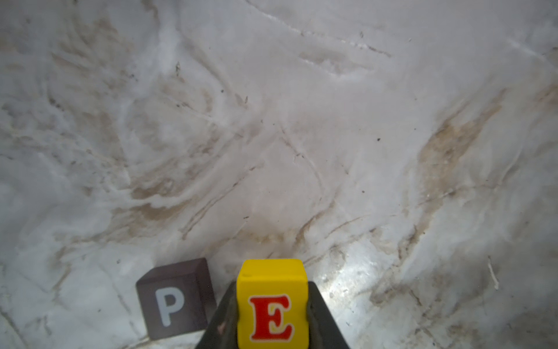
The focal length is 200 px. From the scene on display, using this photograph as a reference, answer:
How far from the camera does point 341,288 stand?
110mm

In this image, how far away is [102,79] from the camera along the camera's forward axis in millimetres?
100

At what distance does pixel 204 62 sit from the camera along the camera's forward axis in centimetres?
10.1

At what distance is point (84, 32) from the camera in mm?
99

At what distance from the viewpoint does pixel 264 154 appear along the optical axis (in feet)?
0.342

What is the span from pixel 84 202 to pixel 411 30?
19.1 cm

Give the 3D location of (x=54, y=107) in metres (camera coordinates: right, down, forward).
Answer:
(-0.114, -0.036, 0.101)

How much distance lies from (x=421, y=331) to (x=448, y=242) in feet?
0.166

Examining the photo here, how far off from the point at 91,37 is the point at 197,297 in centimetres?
13.3

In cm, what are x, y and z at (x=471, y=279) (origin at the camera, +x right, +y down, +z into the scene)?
(11.1, 5.2, 11.1)

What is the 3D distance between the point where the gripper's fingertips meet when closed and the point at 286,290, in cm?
2.0

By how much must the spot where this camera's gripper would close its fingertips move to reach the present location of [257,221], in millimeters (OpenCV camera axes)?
(-10, -30, 11)

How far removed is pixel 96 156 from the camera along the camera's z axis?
0.338 feet

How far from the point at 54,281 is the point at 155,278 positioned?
0.216ft

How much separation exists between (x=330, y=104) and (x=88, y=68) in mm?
125

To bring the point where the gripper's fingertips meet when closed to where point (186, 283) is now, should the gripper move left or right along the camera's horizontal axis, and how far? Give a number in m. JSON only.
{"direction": "left", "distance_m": 0.042}

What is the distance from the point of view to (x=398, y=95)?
103mm

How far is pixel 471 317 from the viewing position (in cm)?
11.2

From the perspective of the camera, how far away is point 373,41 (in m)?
0.101

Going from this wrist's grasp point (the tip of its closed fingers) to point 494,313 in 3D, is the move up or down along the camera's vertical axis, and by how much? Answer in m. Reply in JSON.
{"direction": "down", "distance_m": 0.021}

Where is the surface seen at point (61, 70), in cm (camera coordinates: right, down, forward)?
(-10.9, -5.3, 10.0)

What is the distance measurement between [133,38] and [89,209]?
0.087 metres
